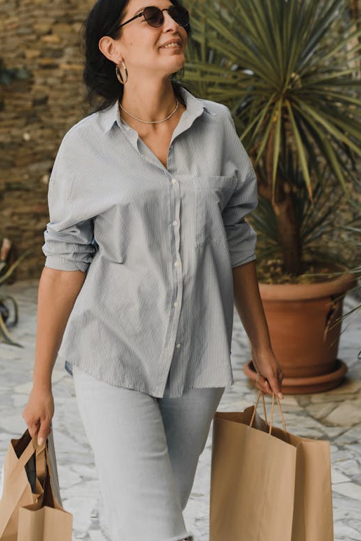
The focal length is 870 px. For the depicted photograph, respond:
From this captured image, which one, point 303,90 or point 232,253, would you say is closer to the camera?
point 232,253

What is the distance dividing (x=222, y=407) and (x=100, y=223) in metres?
2.67

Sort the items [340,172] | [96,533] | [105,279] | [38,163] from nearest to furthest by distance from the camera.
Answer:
[105,279], [96,533], [340,172], [38,163]

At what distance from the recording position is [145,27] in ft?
6.42

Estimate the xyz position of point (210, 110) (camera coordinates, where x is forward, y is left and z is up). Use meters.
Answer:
(2.05, -0.07, 0.37)

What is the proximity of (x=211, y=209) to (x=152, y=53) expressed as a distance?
37cm

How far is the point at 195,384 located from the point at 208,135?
1.84 ft

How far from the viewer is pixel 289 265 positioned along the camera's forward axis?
4.75 metres

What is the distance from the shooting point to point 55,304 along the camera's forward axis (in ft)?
6.41

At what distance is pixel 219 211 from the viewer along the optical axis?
6.41ft

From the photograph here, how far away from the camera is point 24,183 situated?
7879mm

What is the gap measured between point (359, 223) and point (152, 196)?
192 inches

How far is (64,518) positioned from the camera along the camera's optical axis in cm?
178

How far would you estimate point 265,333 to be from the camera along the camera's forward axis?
7.02ft

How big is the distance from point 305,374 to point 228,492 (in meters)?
2.66

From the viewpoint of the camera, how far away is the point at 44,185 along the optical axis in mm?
7946

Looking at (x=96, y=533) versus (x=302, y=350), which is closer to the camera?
(x=96, y=533)

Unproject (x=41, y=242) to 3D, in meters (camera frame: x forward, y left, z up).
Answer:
(7.97, 1.28, 0.25)

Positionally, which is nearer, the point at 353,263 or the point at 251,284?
the point at 251,284

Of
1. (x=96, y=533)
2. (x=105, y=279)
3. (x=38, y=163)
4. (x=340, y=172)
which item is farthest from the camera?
(x=38, y=163)

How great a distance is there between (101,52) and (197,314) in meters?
0.66

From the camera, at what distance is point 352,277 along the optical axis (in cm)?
462

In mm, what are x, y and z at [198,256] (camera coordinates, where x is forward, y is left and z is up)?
(1904, -39, 30)
